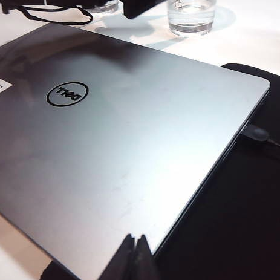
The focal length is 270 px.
- What's the depth to the point at (61, 203)? Give it in centimeters.
- around 18.6 cm
- Depth to the point at (155, 35), please. Give it in centimeters.
- around 40.0 cm
- Depth reading at the point at (219, 190)? Give it in centimeters.
- around 19.8 cm
- Is the point at (109, 229) further away from the camera than the point at (202, 152)? Yes or no?
- no
- Please compute the straight-line distance between the point at (192, 205) and the point at (219, 190). Give it in centimeters.
- around 3.0 cm
